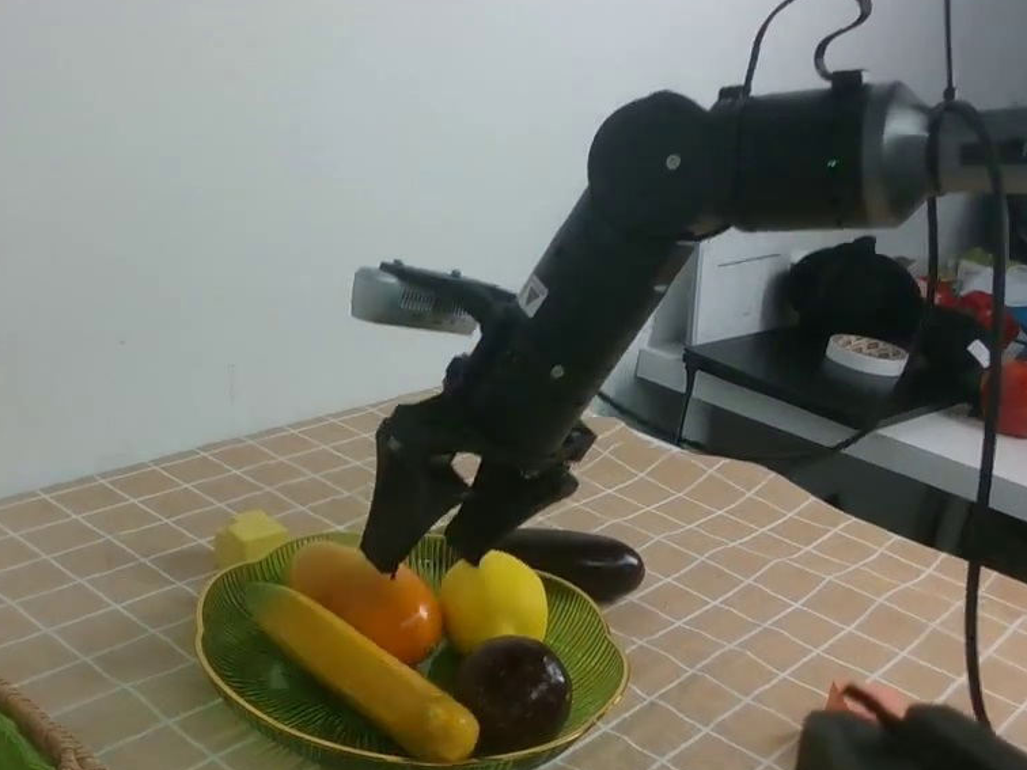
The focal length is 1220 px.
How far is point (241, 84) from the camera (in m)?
0.893
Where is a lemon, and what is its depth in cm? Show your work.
Position in the image: (491, 591)
Edge pixels: (441, 610), (544, 589)
Size in the image = sqrt((544 - 441)^2 + (610 - 589)^2) = 105 px
True size ≈ 6.2 cm
Distance = focal length * true size / size in the image = 1220 * 6.2 / 105 = 72.0 cm
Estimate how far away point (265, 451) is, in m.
1.054
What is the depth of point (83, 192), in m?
0.836
